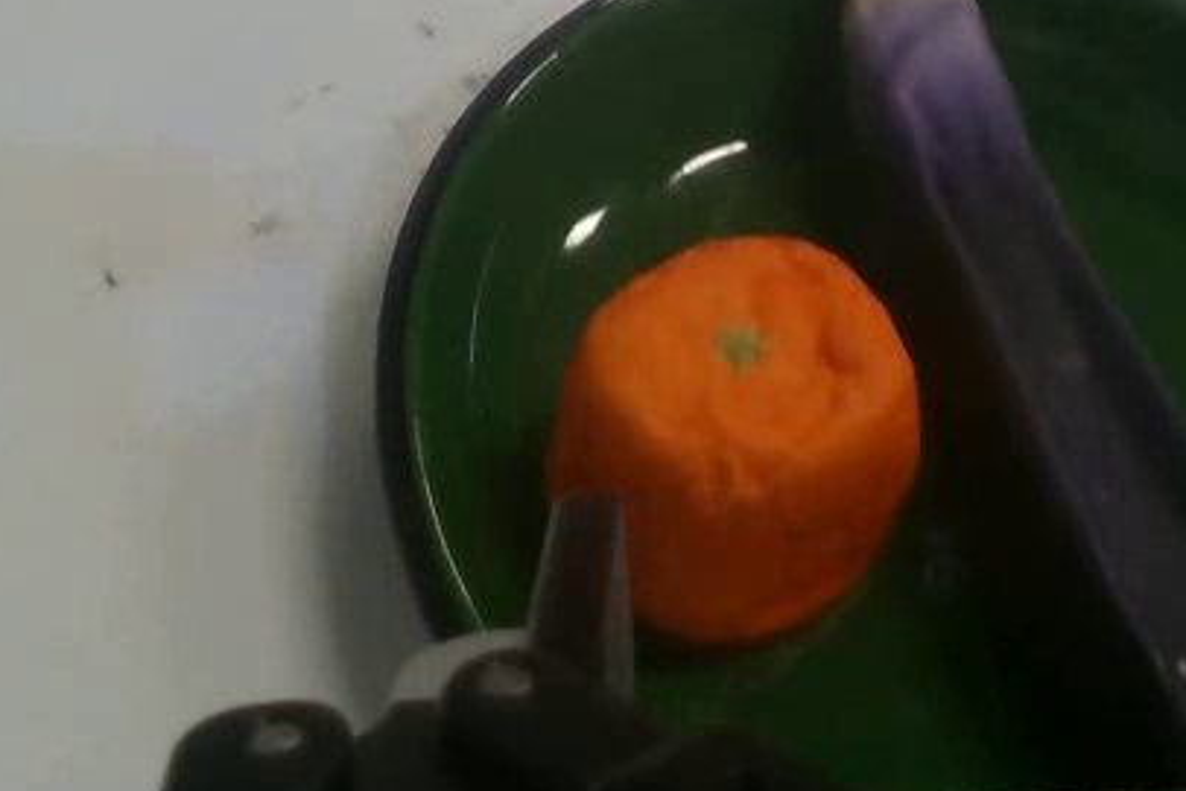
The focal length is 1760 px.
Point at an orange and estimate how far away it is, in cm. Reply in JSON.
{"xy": [740, 436], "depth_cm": 27.8}
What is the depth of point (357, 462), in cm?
31.9
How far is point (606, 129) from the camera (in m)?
0.353
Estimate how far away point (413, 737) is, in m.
0.128
